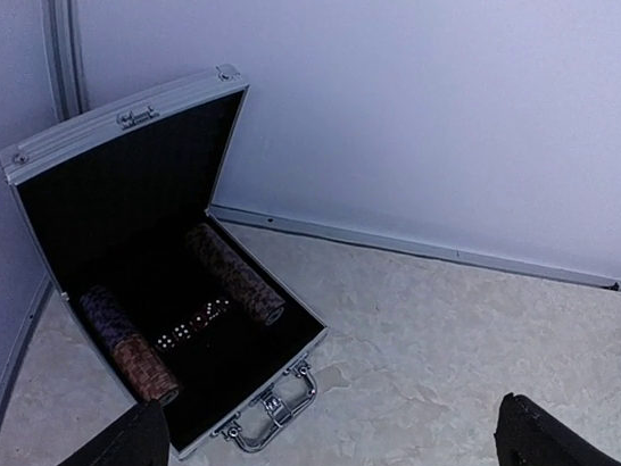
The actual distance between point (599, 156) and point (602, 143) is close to 0.021 m.
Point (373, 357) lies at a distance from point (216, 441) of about 0.196 m.
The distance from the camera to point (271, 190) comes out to 0.532 m.
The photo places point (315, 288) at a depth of 0.484 m.
